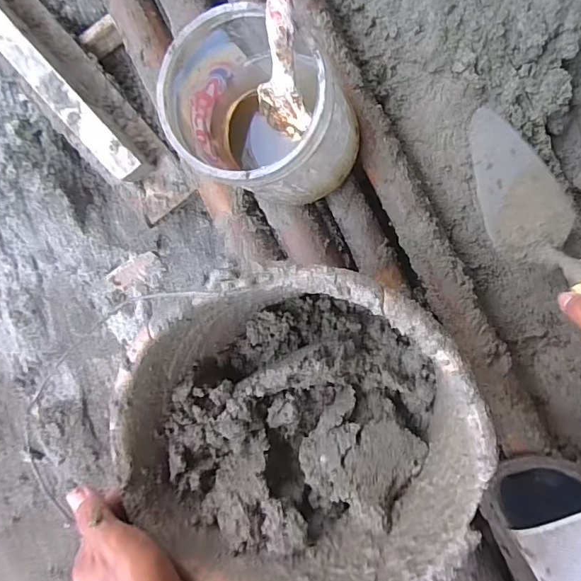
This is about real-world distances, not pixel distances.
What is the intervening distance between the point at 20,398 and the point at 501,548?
0.822 m

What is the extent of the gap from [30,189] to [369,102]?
1.537 ft

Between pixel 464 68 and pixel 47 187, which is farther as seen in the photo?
pixel 47 187

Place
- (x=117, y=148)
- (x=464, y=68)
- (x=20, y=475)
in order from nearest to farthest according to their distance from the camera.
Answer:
(x=464, y=68), (x=117, y=148), (x=20, y=475)

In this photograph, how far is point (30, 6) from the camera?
0.623 m

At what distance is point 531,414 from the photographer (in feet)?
1.479

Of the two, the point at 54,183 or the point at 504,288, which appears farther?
the point at 54,183

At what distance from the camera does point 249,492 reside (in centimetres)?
40.3

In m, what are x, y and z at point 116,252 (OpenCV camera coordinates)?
(-0.253, -0.061, 0.738)

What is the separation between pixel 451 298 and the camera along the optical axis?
465 mm

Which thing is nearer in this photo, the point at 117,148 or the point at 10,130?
the point at 117,148

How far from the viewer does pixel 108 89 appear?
2.071 ft

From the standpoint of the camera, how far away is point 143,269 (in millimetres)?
748

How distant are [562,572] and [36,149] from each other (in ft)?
2.552

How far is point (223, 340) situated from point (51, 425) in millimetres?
563

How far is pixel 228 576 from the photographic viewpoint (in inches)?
15.24

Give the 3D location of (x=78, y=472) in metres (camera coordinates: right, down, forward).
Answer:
(-0.352, 0.306, 0.886)

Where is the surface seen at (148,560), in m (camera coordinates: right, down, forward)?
(-0.096, 0.191, 0.365)

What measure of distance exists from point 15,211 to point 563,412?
78.0 centimetres

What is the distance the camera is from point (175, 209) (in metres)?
0.690

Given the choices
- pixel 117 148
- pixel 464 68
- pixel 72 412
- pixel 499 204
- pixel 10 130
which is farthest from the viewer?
pixel 72 412

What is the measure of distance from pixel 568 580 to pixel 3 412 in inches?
37.46

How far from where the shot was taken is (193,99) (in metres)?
0.430
